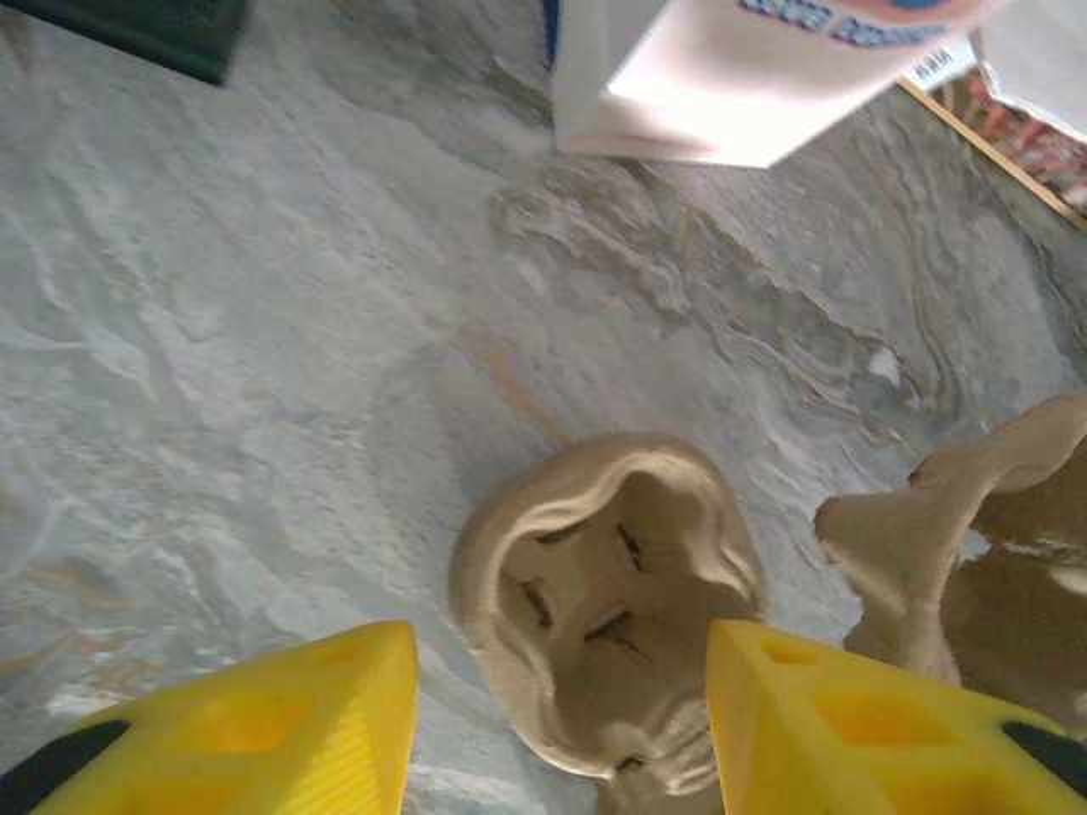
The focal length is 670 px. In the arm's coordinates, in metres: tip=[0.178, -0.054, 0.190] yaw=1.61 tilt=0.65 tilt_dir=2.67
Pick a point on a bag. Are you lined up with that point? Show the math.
Bag: pixel (685, 80)
Spot straight below the gripper: (400, 546)
Gap right in the image ≈ 0.089 m
Gap up in the image ≈ 0.172 m
Image right, in the arm's axes = (cos(yaw), sin(yaw)) = (cos(1.61), sin(1.61)) = (-0.039, 0.999)
Image up, in the arm's axes = (-sin(yaw), cos(yaw)) = (-0.999, -0.039)
Move = gap right × image right + gap up × image up = 0.089 × (-0.039, 0.999) + 0.172 × (-0.999, -0.039) = (-0.175, 0.082) m
New position = tip + move = (0.178, -0.054) + (-0.175, 0.082) = (0.003, 0.028) m
Distance to move = √((-0.175)² + 0.082²) = 0.193 m
Lined up (within 0.02 m)? 0.193 ≥ 0.02, so no
